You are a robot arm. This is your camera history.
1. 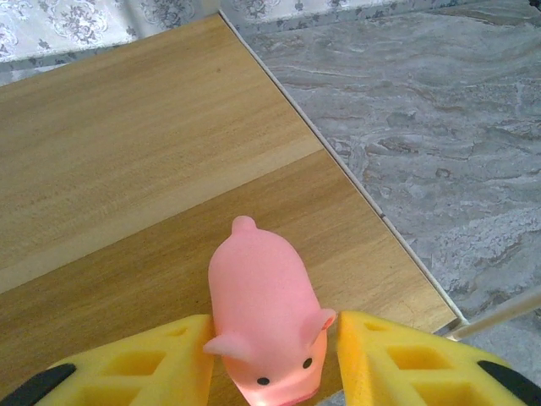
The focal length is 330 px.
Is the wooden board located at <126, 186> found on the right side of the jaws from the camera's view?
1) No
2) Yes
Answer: 1) No
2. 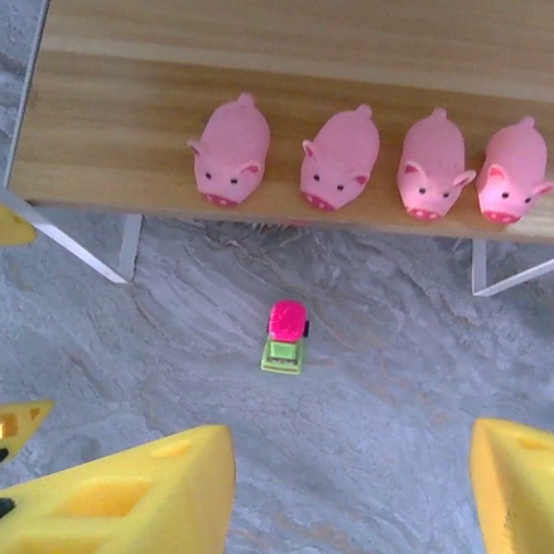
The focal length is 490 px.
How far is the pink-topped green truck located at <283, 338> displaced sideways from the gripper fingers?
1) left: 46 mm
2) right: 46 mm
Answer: 1) left: 46 mm
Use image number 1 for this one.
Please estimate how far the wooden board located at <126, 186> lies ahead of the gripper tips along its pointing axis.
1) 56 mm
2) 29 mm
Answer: 1) 56 mm
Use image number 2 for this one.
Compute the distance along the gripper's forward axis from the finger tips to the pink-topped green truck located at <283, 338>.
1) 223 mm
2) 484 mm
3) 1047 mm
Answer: 1) 223 mm
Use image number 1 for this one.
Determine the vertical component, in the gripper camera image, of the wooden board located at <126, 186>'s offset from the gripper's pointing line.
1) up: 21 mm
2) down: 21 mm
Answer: 1) up: 21 mm
